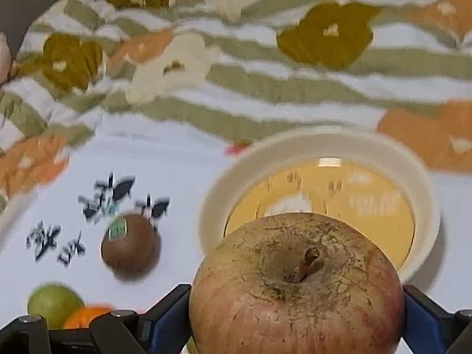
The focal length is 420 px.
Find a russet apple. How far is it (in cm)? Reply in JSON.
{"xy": [297, 307], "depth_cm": 10.7}
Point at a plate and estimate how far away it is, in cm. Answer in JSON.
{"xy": [360, 178], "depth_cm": 38.8}
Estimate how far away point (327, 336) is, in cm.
10.3
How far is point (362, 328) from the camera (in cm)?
10.6
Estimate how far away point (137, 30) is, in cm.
125.2
